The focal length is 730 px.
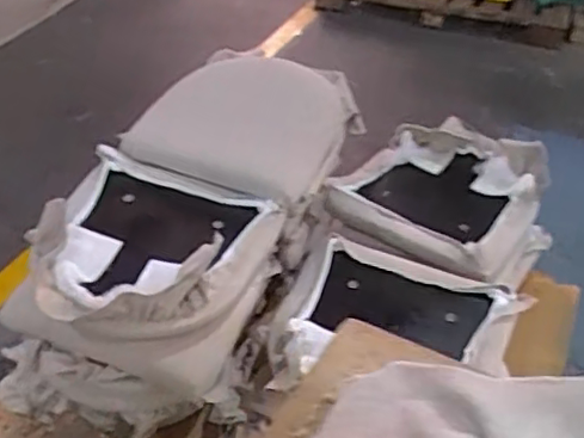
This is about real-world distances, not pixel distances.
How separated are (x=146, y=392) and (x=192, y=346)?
158 millimetres

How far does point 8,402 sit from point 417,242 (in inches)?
40.39

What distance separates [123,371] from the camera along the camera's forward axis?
140.3 cm

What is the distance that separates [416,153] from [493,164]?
191 millimetres

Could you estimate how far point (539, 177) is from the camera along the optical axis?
1.685 meters

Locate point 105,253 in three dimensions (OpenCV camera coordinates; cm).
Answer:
(-38.6, 7.2, 150.2)

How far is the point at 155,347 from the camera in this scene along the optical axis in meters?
1.364

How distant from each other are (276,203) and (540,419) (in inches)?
46.03

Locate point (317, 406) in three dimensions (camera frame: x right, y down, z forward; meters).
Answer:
(0.020, 0.152, 0.591)

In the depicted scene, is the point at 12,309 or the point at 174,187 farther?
the point at 174,187

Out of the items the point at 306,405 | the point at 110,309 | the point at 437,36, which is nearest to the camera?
the point at 306,405

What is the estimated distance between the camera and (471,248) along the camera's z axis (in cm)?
159.3

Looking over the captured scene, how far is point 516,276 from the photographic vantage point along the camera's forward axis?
1.821 metres

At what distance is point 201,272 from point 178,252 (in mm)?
142

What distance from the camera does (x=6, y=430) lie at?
5.192 ft

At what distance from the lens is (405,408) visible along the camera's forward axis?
20.47 inches

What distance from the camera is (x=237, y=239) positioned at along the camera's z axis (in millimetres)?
1557

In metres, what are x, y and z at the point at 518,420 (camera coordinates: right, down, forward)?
(0.137, 0.122, 0.443)

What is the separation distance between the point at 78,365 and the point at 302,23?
1787 millimetres

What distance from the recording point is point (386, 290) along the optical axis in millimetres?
1609

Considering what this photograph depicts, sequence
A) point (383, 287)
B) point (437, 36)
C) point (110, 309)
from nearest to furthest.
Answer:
1. point (110, 309)
2. point (383, 287)
3. point (437, 36)

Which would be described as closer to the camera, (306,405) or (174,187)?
(306,405)

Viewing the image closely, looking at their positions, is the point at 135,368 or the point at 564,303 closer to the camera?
the point at 135,368
